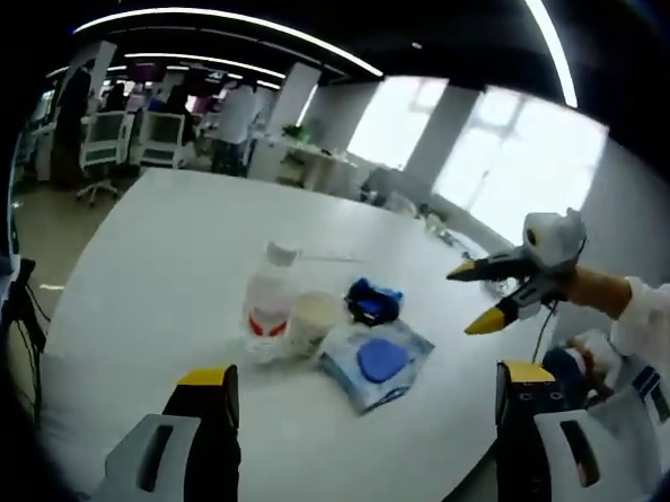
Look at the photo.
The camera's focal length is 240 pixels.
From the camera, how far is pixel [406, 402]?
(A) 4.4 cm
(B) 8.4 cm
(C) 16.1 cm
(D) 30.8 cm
D
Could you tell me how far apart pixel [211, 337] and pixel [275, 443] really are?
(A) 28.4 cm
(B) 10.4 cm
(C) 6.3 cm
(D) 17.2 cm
D
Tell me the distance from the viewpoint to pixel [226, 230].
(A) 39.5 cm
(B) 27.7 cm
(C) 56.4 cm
C
